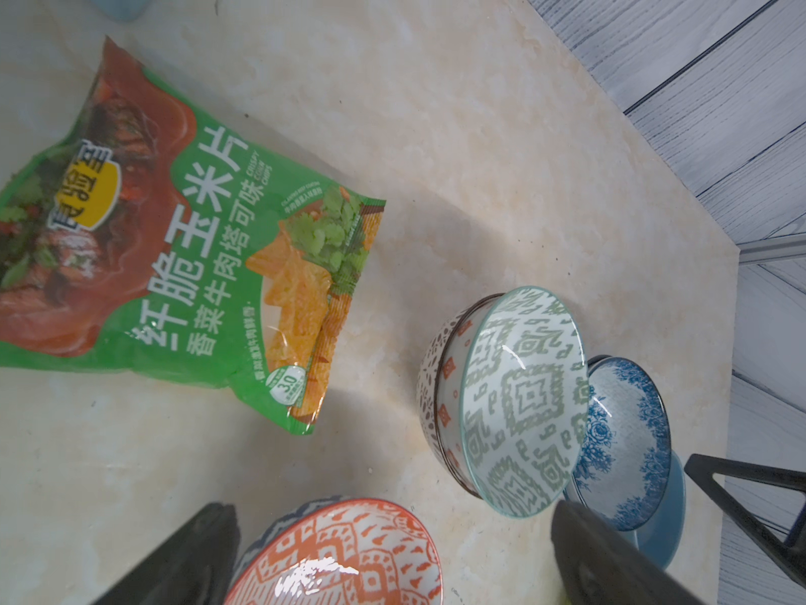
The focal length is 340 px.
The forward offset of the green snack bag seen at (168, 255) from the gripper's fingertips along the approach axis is 66 mm.
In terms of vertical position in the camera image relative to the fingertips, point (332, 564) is further down.
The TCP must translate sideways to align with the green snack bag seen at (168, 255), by 83 mm left.
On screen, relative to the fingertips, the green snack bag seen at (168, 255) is higher.
